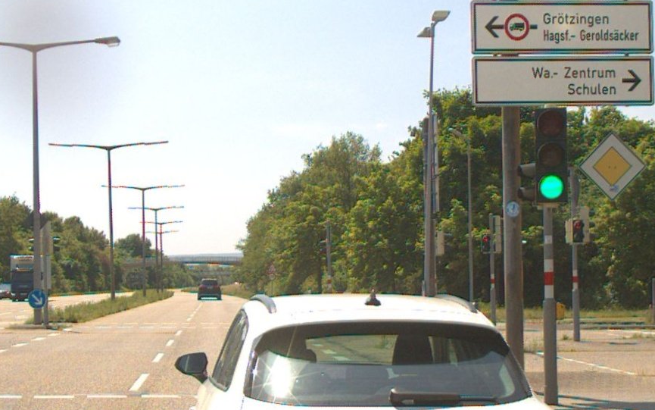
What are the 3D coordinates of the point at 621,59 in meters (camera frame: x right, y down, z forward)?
(4.10, -1.93, 17.54)

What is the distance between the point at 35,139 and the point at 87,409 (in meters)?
26.9

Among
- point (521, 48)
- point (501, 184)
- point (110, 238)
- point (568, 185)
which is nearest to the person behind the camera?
point (568, 185)

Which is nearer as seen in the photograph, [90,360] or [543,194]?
[543,194]

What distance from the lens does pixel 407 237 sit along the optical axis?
2529 inches

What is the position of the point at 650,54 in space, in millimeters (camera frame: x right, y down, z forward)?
(4583, -2016, 17817)

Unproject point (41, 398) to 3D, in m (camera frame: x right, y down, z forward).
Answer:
(-3.78, 2.42, 15.85)

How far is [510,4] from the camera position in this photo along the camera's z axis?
682 inches

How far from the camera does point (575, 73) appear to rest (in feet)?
57.1

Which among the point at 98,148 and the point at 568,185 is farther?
the point at 98,148

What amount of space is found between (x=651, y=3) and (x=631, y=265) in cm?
4369

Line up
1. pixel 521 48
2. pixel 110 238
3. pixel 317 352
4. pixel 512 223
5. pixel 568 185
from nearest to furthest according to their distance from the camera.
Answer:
1. pixel 317 352
2. pixel 568 185
3. pixel 521 48
4. pixel 512 223
5. pixel 110 238

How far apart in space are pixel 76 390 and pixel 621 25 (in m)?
9.07

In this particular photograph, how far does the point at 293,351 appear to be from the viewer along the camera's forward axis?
5.24 meters

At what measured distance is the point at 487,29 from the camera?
1729cm

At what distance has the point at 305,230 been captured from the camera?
72.0m

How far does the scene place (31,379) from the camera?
1869cm

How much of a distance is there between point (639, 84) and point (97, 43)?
85.8ft

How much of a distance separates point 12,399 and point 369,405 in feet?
37.8

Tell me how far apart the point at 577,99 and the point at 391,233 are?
47.3 meters

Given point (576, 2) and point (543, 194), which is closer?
point (543, 194)

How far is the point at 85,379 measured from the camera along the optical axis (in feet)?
62.0

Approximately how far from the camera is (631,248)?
58.2 m
